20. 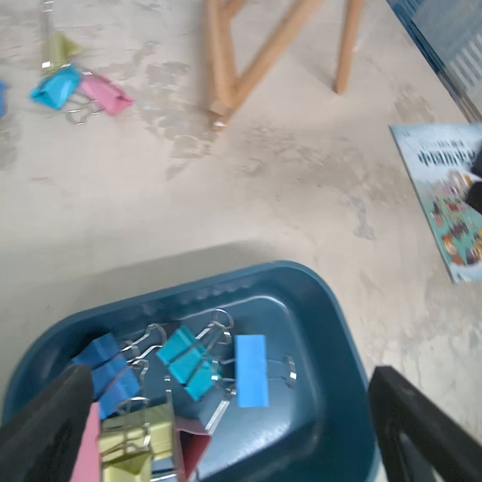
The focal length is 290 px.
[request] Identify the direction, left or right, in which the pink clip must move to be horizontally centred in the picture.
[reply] right
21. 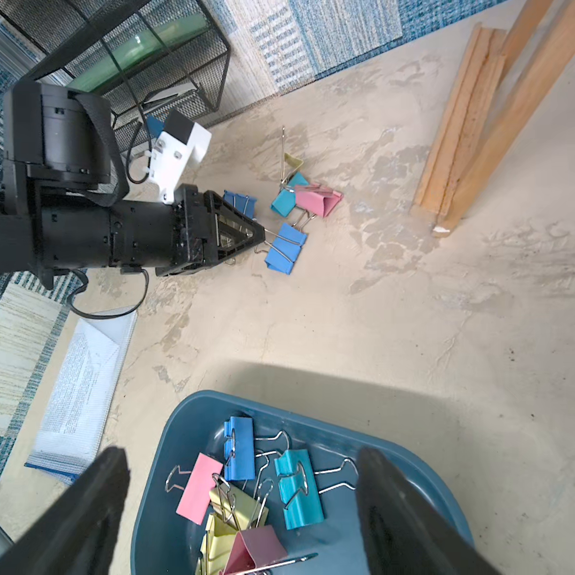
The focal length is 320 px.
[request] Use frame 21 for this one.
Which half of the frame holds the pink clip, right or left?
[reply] left
